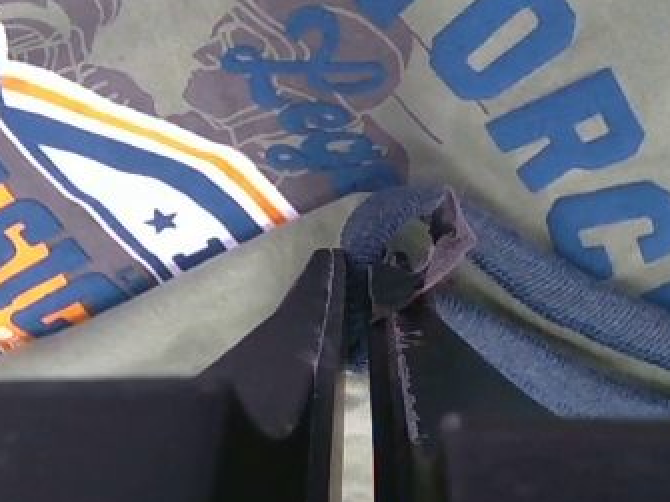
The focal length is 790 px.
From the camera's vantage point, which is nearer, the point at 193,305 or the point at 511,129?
the point at 511,129

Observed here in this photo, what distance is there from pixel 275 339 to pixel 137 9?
0.285 feet

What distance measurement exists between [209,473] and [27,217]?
0.155 m

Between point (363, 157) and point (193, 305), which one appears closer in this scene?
point (363, 157)

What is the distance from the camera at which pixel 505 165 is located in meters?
0.160

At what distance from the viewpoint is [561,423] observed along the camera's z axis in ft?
0.111

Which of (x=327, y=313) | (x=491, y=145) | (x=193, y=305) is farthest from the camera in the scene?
(x=193, y=305)

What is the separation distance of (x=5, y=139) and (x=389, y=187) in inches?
3.32

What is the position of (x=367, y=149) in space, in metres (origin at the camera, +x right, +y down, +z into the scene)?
(0.007, -0.021, 0.163)

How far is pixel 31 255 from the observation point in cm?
18.8

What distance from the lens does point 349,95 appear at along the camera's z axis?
157mm

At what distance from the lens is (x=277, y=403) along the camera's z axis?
7.8 centimetres

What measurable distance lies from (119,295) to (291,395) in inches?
4.72

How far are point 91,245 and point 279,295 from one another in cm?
4.5

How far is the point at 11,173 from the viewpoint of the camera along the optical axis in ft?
0.579

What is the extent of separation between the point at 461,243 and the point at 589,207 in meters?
0.030

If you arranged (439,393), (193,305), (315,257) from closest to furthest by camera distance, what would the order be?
1. (439,393)
2. (315,257)
3. (193,305)

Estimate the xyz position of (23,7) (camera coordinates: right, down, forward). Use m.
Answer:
(-0.064, -0.050, 0.159)

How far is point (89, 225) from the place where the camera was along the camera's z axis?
18.2 cm

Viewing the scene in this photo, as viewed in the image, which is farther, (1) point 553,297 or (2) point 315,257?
(1) point 553,297

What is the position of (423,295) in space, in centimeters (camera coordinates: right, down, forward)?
(1.3, 0.6, 11.7)

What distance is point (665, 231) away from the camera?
0.531 ft

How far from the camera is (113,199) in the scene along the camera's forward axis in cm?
17.7
